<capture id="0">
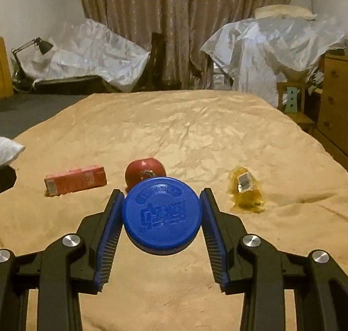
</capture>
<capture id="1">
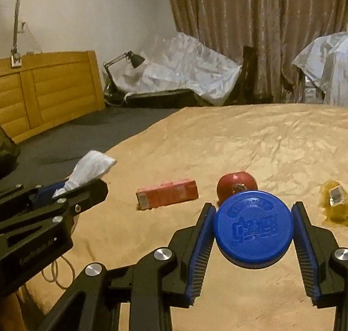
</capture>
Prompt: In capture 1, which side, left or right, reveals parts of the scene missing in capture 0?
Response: left

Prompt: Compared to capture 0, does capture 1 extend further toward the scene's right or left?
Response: left

